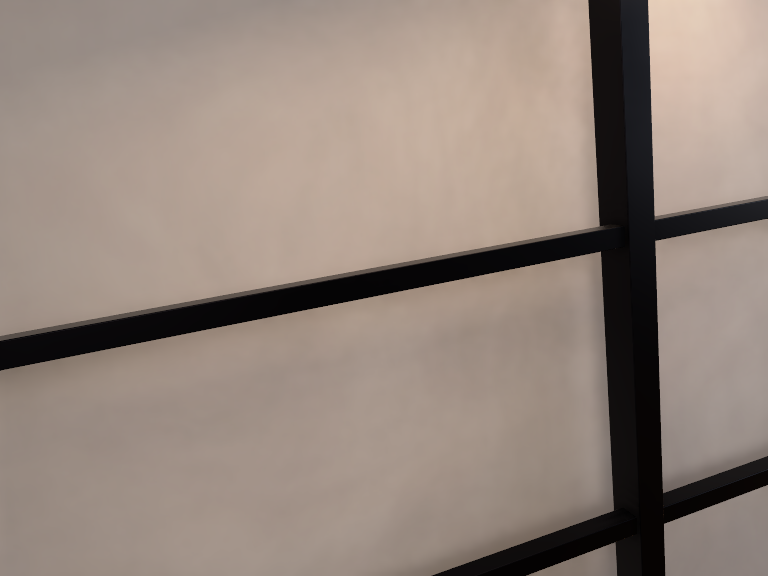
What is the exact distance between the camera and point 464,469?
116.4cm

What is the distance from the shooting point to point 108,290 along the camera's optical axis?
2.958ft

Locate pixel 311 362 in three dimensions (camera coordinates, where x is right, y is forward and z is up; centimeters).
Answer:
(-13.3, 102.6, -13.6)

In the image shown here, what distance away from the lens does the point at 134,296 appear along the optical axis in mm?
915

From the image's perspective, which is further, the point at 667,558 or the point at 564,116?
the point at 667,558

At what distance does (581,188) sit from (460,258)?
0.383 meters

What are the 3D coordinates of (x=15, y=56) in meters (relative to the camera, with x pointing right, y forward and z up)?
(-0.535, 0.814, 0.336)

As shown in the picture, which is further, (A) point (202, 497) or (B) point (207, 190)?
(A) point (202, 497)

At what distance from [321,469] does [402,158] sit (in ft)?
1.973

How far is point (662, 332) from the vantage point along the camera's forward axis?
4.172 feet

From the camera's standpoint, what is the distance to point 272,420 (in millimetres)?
1020

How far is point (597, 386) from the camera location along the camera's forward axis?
1238 mm

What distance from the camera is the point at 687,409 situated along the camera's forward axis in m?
1.332

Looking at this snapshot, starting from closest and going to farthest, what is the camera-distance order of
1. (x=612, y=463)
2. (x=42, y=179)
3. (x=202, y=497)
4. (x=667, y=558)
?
(x=42, y=179)
(x=202, y=497)
(x=612, y=463)
(x=667, y=558)

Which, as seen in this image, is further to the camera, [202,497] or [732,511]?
[732,511]

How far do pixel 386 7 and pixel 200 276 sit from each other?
1.839 feet

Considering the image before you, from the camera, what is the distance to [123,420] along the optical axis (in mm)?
940

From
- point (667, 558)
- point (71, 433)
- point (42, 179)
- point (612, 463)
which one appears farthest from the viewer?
point (667, 558)

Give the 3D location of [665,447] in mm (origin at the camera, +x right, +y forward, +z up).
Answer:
(667, 1329, -378)

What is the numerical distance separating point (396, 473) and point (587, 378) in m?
0.467

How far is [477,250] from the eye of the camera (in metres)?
0.962

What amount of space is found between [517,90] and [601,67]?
15.1 centimetres

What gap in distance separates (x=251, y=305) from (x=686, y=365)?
1032 mm
